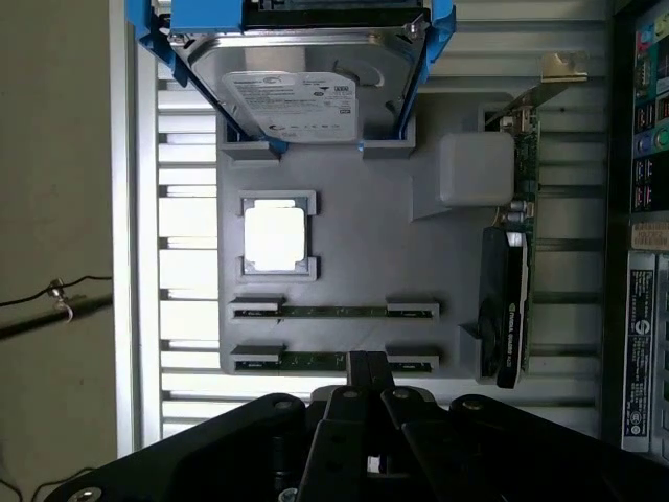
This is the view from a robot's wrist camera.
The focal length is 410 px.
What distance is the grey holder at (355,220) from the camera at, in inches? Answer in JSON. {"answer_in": 11.9}
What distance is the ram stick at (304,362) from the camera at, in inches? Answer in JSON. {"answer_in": 11.5}
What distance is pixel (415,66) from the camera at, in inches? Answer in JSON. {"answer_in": 7.0}
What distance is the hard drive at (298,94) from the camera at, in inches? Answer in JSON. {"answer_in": 8.0}
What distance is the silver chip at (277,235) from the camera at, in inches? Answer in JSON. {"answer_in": 11.4}
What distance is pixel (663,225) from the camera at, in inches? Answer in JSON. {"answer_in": 10.0}
